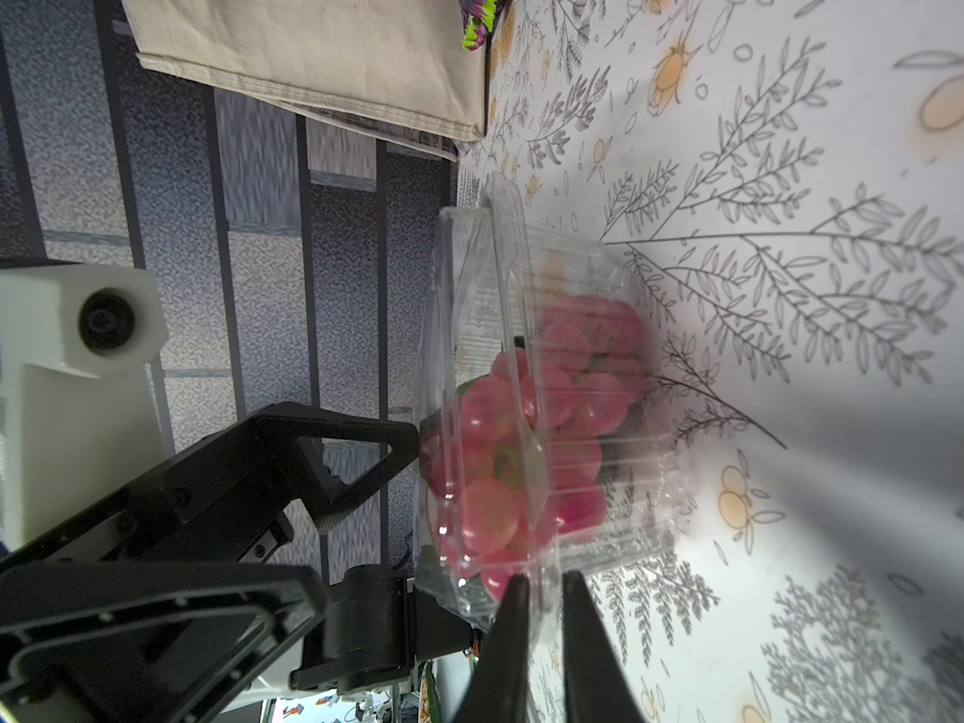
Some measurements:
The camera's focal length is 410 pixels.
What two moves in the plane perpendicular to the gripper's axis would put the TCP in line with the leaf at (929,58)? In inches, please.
The sideways and vertical offset from the gripper's axis to the leaf at (929,58) is 3 inches to the right and 4 inches up.
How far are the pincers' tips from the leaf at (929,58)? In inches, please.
From the end effector fingertips to the leaf at (929,58) it is 5 inches.
